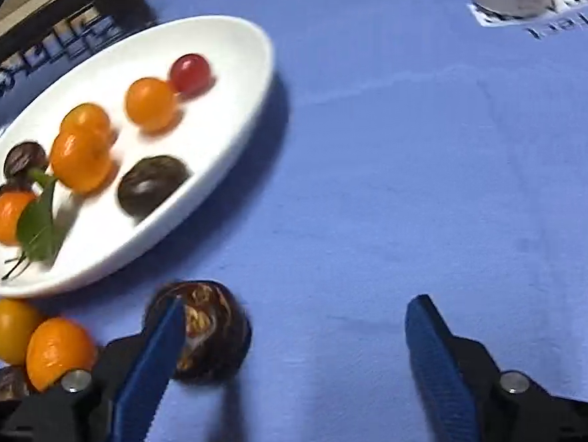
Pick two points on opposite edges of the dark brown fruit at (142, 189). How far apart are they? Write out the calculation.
Real span ≈ 3.6 cm
Edges: (123, 209), (175, 157)
Apparent span = √((175 − 123)² + (209 − 157)²) = 74 px
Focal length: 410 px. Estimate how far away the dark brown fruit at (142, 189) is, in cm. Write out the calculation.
Depth = focal length × real span ÷ apparent span = 410 × 3.6 ÷ 74 = 19.9 cm
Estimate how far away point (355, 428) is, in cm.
12.3
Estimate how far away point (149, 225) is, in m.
0.16
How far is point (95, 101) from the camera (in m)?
0.32
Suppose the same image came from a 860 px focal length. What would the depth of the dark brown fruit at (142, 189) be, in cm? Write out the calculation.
Depth = focal length × real span ÷ apparent span = 860 × 3.6 ÷ 74 = 41.8 cm
